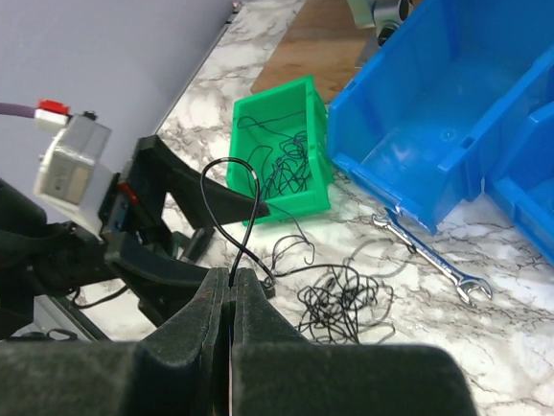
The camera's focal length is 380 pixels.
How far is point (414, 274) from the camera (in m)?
0.402
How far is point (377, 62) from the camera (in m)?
0.397
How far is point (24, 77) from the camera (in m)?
0.609
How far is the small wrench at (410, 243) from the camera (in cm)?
40.8
